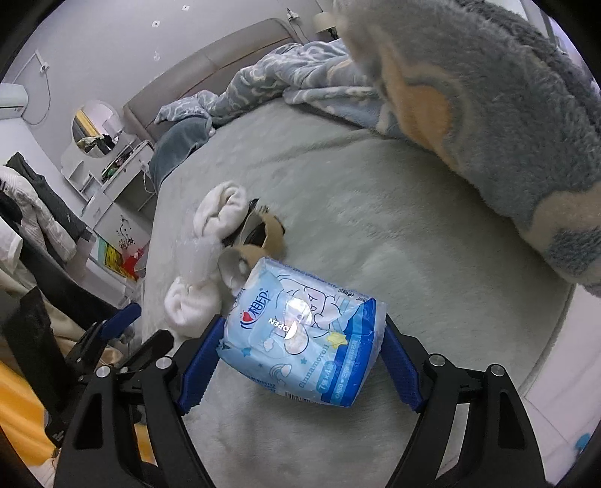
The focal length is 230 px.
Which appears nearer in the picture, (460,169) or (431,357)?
(431,357)

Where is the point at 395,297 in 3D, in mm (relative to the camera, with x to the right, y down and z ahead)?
(60, 28, 135)

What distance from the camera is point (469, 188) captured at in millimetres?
150

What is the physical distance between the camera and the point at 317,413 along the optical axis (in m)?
0.110

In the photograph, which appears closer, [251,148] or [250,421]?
[250,421]

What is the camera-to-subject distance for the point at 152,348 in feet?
0.420

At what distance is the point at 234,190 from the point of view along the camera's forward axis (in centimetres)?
23.1

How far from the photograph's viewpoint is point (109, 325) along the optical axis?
7.10 inches

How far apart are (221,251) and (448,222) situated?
7.65 inches

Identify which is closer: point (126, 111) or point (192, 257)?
point (192, 257)

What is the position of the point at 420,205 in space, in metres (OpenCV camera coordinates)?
(0.099, -0.038, 0.168)

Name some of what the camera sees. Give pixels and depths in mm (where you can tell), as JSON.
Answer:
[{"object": "sock ball", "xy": [188, 304], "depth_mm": 171}, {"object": "cardboard ring", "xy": [240, 263]}, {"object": "blue tissue pack", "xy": [304, 334], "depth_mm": 93}, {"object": "grey-green bed", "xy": [376, 225], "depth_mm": 180}, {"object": "white dresser", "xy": [127, 177], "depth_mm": 1239}]

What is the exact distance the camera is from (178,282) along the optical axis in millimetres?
196

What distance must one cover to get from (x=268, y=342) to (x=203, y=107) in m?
1.383

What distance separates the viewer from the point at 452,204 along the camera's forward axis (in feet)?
0.501

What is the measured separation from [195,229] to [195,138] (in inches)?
36.71

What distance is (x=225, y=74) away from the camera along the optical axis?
4.244 ft

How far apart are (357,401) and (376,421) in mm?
17
